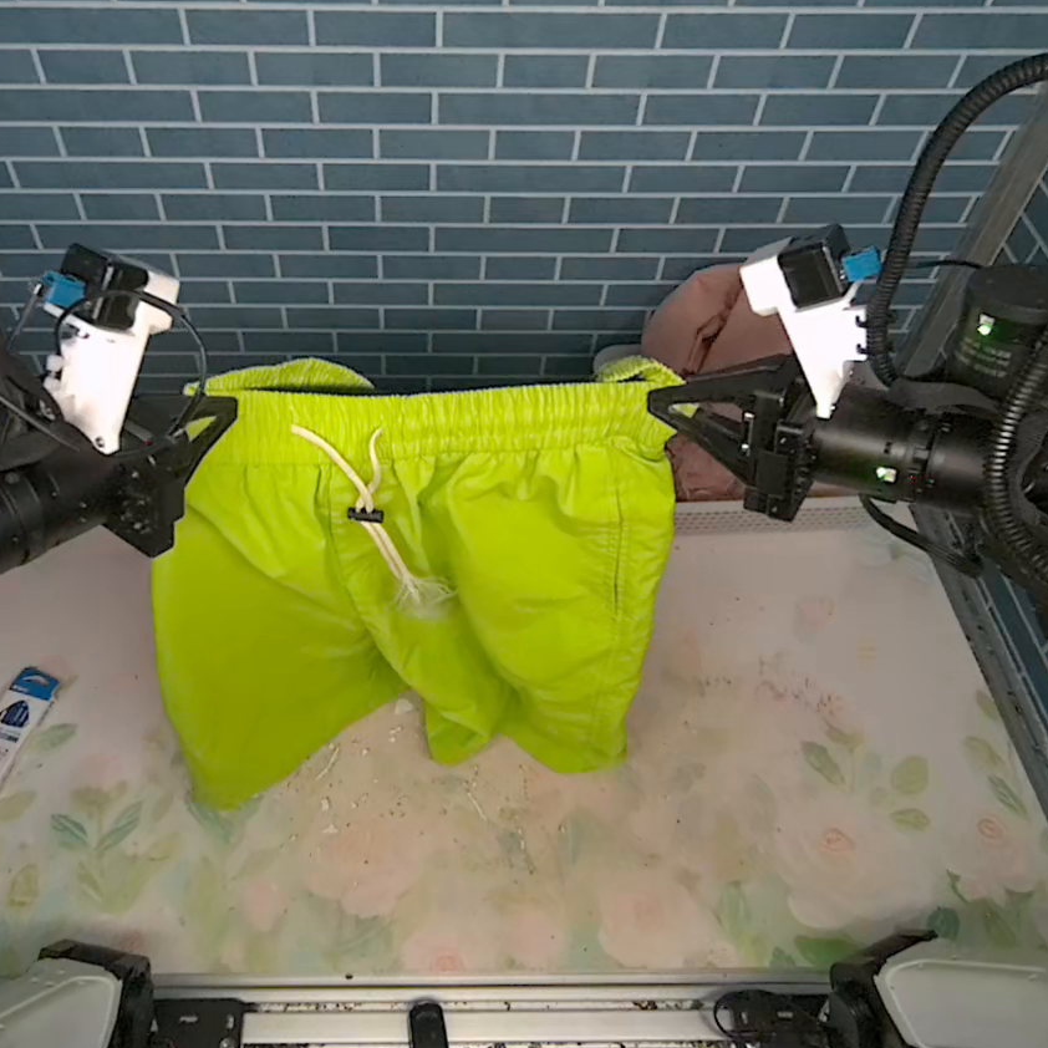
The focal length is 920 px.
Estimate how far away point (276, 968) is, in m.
0.798
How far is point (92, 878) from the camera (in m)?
0.846
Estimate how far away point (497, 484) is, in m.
0.596
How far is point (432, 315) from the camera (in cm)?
119.1
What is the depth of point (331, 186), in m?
1.048
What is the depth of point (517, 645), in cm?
74.7
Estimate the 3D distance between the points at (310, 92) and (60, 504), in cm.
67.1
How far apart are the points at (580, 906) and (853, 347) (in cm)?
58.3
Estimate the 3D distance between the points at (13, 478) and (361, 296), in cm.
78.5
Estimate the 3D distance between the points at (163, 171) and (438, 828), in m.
0.757
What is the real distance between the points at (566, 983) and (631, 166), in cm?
83.3
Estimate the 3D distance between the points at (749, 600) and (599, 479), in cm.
52.2
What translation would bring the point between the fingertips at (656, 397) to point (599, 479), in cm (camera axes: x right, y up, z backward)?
-2.9, -5.1, -3.5
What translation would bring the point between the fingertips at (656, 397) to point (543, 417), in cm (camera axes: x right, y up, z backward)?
-7.0, -1.2, 0.0
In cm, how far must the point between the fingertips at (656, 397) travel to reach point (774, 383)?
8.2
